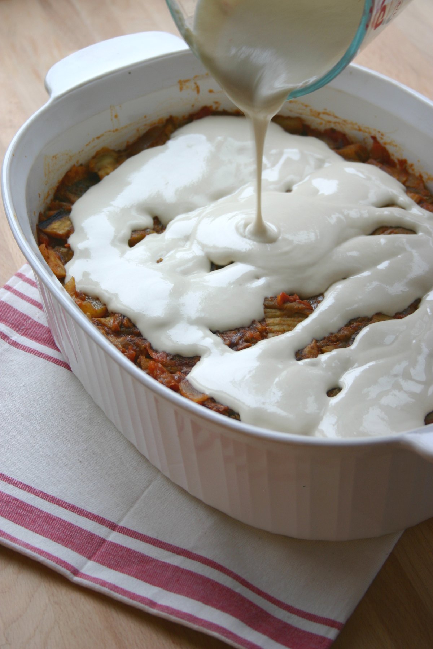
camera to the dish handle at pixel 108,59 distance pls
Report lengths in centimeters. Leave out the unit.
70.5
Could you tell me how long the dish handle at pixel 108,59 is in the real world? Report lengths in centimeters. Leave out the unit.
10.0
